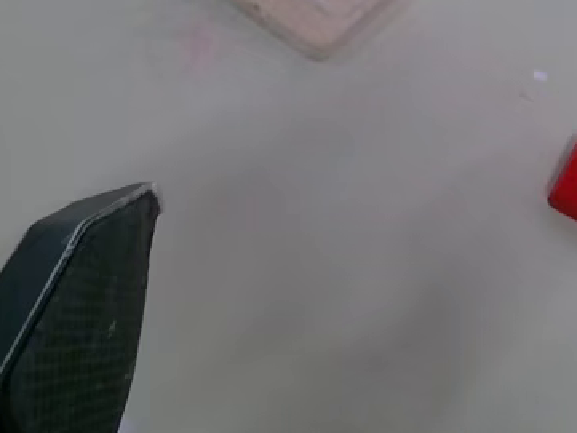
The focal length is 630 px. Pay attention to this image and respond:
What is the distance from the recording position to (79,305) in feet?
0.235

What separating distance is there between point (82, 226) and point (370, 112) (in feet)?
0.480

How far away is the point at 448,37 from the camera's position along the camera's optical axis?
224 millimetres

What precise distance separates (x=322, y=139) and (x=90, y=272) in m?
0.135

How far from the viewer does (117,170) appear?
19.1 centimetres

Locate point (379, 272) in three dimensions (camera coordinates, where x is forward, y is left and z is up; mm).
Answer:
(176, -25, -15)

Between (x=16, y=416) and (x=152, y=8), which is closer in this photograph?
(x=16, y=416)

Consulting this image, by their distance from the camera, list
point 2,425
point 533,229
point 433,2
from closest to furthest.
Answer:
1. point 2,425
2. point 533,229
3. point 433,2

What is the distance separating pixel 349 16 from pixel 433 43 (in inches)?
1.29

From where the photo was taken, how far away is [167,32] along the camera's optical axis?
0.723 ft

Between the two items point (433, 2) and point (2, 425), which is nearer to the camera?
point (2, 425)

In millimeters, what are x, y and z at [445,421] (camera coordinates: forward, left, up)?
(142, -35, -46)

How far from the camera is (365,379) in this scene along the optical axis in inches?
6.02

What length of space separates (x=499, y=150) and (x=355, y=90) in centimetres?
5.2

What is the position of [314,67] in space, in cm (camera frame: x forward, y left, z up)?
(21.5, -0.9, 5.1)

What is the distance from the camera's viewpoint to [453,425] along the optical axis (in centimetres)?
14.1

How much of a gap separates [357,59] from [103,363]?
164mm

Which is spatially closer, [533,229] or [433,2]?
[533,229]

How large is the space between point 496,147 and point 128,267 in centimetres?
14.8

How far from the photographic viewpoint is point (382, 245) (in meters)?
0.182

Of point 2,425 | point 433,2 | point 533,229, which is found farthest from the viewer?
point 433,2

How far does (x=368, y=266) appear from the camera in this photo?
17.7 centimetres

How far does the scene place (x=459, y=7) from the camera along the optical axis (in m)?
0.232
